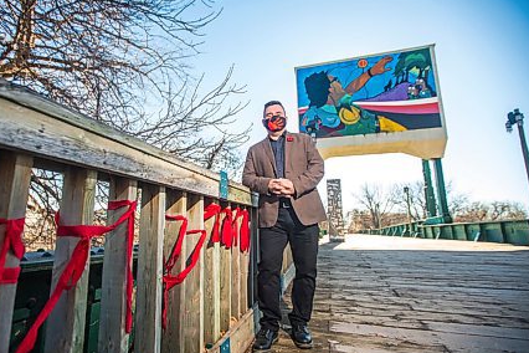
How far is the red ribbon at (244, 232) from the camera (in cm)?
239.1
